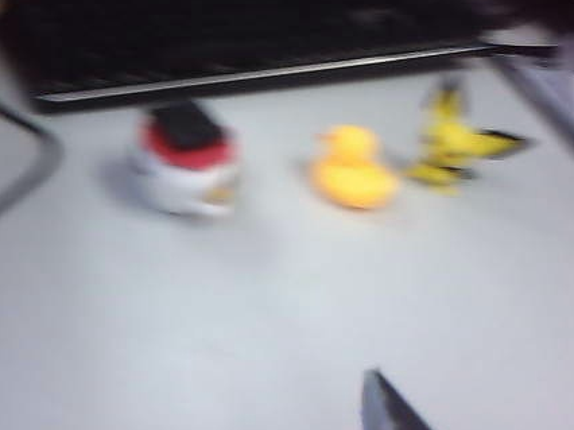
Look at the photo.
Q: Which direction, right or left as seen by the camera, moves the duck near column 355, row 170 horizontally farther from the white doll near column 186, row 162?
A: right
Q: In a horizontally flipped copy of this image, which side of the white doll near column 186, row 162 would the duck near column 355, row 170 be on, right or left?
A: left
